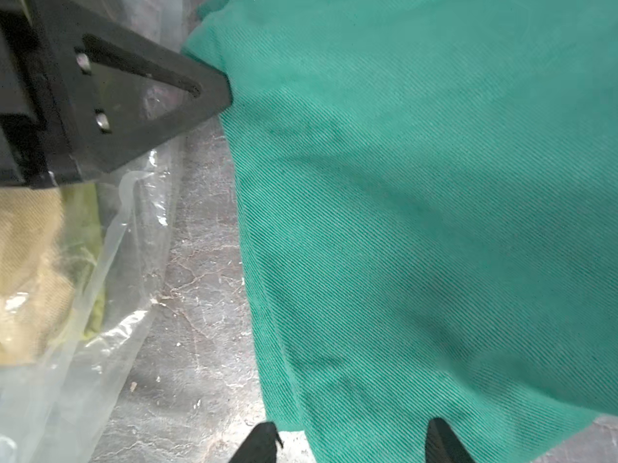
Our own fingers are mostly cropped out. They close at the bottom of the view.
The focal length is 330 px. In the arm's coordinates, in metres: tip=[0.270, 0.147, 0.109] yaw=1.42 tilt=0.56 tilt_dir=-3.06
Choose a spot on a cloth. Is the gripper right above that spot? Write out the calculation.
Cloth: pixel (532, 163)
Spot straight below the gripper: (370, 389)
Error right in the image ≈ 0.074 m
Error up in the image ≈ 0.097 m
Image right, in the arm's axes = (cos(yaw), sin(yaw)) = (cos(1.42), sin(1.42)) = (0.150, 0.989)
Image up, in the arm's axes = (-sin(yaw), cos(yaw)) = (-0.989, 0.150)
Move = error right · image right + error up · image up = 0.074 · (0.150, 0.989) + 0.097 · (-0.989, 0.150) = (-0.085, 0.088) m
New position = tip + move = (0.270, 0.147) + (-0.085, 0.088) = (0.185, 0.235) m
Length of the move = √((-0.085)² + 0.088²) = 0.122 m
Lined up (within 0.02 m)? 0.122 ≥ 0.02, so no
